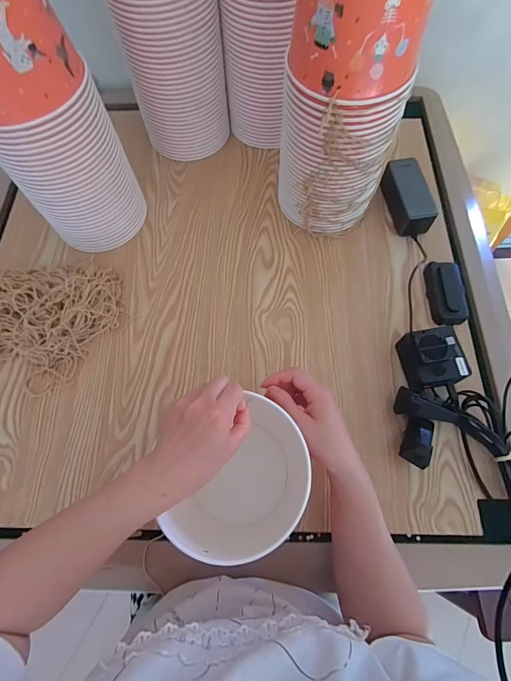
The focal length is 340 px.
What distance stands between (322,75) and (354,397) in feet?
1.325

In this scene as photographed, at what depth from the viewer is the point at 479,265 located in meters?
0.583

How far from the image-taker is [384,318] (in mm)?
547

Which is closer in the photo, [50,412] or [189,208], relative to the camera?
[50,412]

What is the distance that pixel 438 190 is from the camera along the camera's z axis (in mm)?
637

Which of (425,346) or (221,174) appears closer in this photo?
(425,346)

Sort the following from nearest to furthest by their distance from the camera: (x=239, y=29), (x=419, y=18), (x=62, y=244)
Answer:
(x=419, y=18)
(x=239, y=29)
(x=62, y=244)

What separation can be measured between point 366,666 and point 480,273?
1.841 ft

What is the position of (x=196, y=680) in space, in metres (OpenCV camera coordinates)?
(-0.046, 0.268, 0.272)

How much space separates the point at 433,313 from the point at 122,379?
0.495 m

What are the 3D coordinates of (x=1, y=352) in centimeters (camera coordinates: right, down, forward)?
(-39.1, 1.8, 53.0)

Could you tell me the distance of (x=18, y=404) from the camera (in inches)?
20.05

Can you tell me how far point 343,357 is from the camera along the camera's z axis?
527 millimetres

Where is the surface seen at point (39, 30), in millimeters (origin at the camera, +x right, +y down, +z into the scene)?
(-220, -316, 352)

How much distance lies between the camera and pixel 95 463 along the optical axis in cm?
48.1

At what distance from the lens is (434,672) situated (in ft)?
0.873

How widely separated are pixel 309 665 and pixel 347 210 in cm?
55.8

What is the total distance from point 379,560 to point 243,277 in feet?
1.401

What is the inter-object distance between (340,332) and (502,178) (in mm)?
985

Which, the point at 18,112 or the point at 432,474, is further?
the point at 432,474

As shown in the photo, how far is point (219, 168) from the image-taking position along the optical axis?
670 mm

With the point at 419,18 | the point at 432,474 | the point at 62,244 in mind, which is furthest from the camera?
the point at 62,244

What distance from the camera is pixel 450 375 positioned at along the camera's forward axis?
0.478m
